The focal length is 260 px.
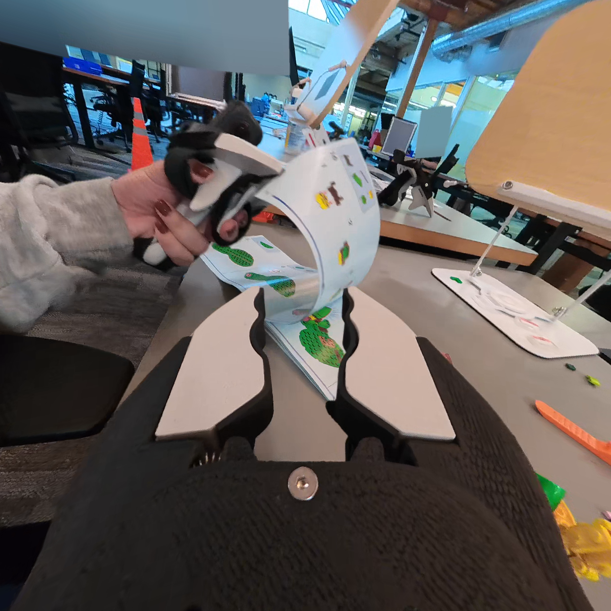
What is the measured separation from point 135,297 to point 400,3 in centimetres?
657.5

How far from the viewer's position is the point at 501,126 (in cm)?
37.9

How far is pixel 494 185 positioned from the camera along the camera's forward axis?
0.39m

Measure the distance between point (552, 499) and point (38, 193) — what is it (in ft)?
1.25

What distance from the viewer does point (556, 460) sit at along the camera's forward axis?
0.21 metres

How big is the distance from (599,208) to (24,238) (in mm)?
581

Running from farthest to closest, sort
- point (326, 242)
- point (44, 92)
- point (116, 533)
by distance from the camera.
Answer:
point (44, 92), point (326, 242), point (116, 533)

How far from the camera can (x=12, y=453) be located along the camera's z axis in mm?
689

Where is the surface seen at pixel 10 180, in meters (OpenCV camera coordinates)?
(-2.157, -0.910, 1.872)

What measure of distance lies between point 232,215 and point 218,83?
2.437ft

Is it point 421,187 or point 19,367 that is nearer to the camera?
point 19,367

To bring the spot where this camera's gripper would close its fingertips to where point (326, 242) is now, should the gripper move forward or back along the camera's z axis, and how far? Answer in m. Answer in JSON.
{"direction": "forward", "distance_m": 0.028}

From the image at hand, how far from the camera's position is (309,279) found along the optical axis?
320mm

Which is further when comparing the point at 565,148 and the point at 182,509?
the point at 565,148

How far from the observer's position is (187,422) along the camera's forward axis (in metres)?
0.07

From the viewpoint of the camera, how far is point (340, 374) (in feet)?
0.26

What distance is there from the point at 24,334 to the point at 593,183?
63.8 cm

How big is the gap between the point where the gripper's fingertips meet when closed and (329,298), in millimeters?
66

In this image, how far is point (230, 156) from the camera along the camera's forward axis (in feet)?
0.60

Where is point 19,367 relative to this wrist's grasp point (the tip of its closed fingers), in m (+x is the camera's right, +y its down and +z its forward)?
(-0.218, 0.056, 0.051)

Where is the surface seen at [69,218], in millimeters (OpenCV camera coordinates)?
(-186, -68, 202)

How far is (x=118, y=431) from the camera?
6.3 centimetres

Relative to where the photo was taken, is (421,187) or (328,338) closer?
(328,338)

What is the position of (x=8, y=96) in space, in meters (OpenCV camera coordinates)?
(-1.646, -1.157, 1.421)

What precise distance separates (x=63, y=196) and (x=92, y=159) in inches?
146.04

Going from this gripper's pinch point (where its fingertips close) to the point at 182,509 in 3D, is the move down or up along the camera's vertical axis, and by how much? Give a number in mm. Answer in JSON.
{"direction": "down", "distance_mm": 45}

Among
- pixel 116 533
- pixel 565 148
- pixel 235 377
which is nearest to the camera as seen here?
pixel 116 533
